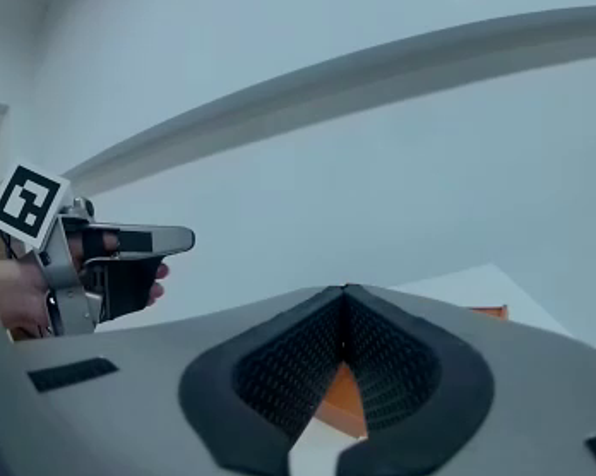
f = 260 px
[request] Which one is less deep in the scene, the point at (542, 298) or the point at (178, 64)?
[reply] I'd say the point at (542, 298).
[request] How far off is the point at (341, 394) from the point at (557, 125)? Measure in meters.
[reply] About 1.069 metres apart.
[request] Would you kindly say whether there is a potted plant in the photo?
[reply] No, there isn't.
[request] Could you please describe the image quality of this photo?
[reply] The photo looks rather soft and slightly blurry, with a cool bluish tint.
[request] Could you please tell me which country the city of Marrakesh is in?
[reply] Morocco
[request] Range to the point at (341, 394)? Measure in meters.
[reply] About 0.421 metres.
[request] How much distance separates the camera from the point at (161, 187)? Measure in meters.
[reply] It's about 1.248 metres away.
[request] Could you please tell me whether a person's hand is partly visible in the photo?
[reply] Yes, at the left.
